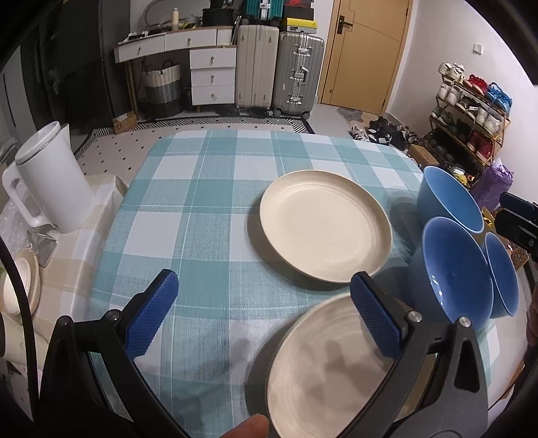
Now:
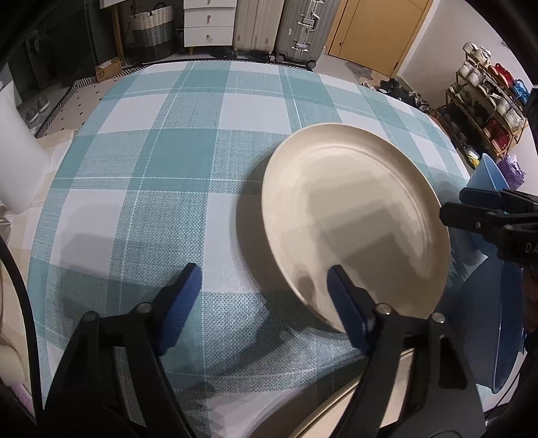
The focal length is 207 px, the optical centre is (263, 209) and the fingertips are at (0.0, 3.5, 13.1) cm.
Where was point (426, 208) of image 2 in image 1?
[374, 217]
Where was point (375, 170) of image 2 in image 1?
[333, 196]
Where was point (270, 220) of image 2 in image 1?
[266, 226]
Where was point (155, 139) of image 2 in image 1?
[196, 185]
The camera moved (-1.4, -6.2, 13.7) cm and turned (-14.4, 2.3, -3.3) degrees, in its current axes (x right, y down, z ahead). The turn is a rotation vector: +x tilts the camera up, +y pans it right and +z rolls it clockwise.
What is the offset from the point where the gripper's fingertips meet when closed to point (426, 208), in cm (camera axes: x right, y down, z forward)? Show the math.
In image 1: (374, 217)
Lens distortion: too large to triangulate
Estimated depth: about 19.6 cm
Right of the camera: about 20.1 cm
Down from the camera: about -0.2 cm
From the fingertips = (right, down, depth) - fingertips = (20.1, -0.2, 19.6) - (0.0, 3.5, 13.1) = (20.1, -3.7, 6.5) cm
Would closing now pinch that exact spot? no
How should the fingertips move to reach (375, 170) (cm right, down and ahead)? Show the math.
In image 1: (333, 196)
Lens distortion: too large to triangulate
Estimated depth: about 21.2 cm
Right of the camera: about 13.0 cm
Down from the camera: about -4.6 cm
From the fingertips = (right, down, depth) - fingertips = (13.0, -4.6, 21.2) - (0.0, 3.5, 13.1) = (13.0, -8.1, 8.1) cm
Would closing now pinch that exact spot? no
